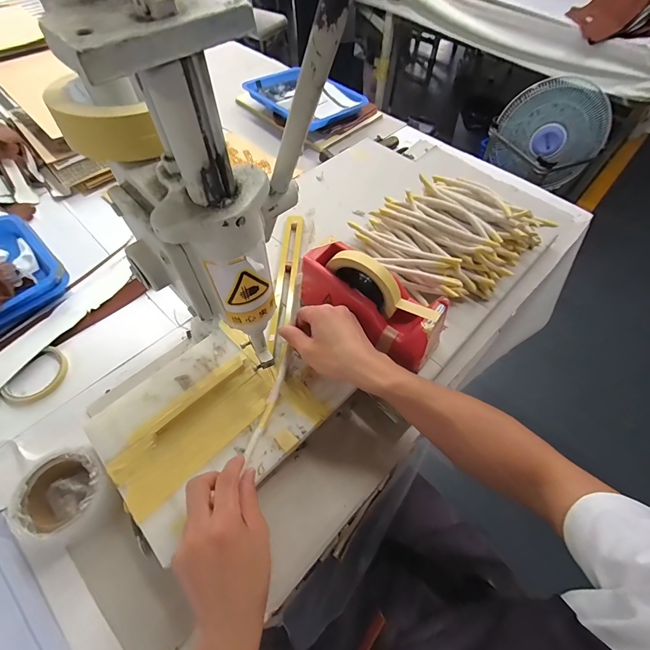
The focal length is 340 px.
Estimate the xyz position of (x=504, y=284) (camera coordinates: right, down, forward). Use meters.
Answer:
(0.281, -0.064, 0.529)

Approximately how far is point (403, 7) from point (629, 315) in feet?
5.373

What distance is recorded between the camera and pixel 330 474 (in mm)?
441

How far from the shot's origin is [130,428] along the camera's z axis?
1.354 ft

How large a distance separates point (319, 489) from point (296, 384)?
13.8 centimetres

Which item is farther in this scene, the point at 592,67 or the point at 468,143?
the point at 468,143

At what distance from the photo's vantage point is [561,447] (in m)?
1.178

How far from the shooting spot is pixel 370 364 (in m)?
0.379

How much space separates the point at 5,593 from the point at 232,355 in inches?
13.68

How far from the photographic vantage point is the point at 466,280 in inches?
19.72

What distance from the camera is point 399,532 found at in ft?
1.777

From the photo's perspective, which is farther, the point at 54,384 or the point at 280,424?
the point at 54,384

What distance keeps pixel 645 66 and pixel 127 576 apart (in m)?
2.062

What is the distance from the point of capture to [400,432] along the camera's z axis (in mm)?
474

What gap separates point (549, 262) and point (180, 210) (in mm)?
620

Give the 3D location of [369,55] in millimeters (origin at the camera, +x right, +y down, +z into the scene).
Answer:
(245, -1492, 1864)

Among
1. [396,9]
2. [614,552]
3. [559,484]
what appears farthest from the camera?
[396,9]

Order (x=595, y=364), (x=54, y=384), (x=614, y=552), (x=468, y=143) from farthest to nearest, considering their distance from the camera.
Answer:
1. (x=468, y=143)
2. (x=595, y=364)
3. (x=54, y=384)
4. (x=614, y=552)

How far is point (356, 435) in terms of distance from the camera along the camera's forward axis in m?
0.468

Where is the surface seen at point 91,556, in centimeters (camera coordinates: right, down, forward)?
(-26.9, 26.7, 38.8)

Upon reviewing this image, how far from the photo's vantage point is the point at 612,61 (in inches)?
50.56

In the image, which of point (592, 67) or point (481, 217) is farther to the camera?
point (592, 67)

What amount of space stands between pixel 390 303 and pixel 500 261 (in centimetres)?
21.0
